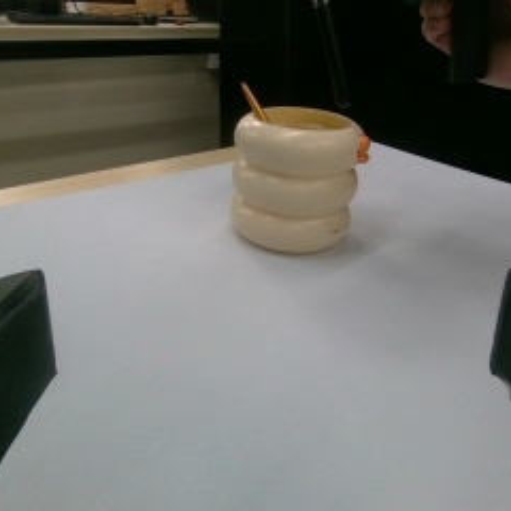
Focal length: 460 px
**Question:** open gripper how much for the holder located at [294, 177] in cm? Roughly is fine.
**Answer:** 10

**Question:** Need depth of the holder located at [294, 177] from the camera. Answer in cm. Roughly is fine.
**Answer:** 34

